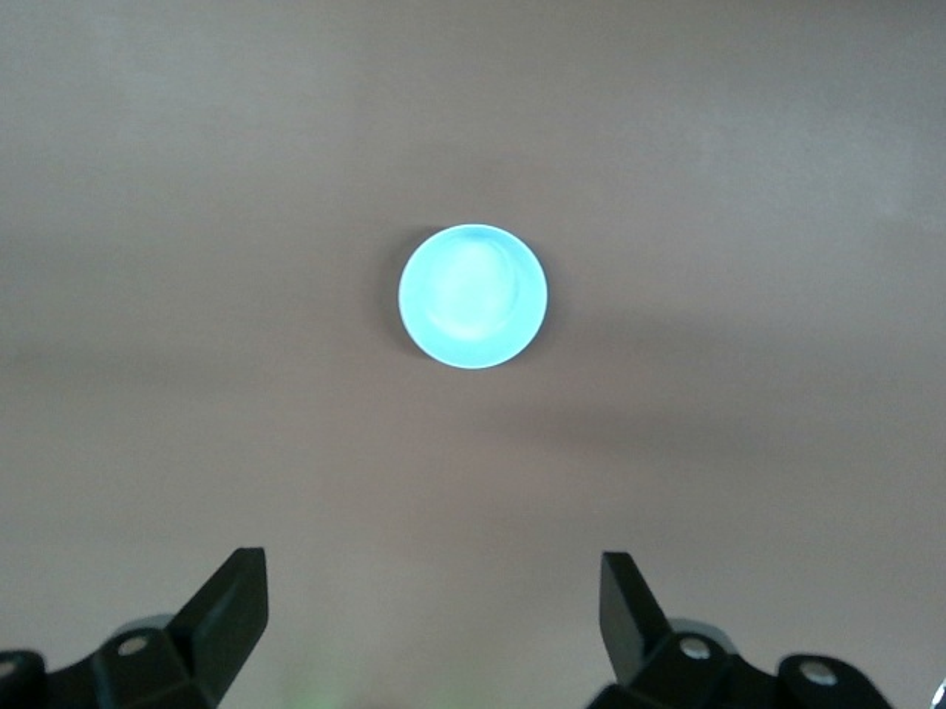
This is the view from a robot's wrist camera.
In the end effector's own frame, reaching the small bright circle takes a move of 11 millimeters right, 73 millimeters up and 354 millimeters forward.
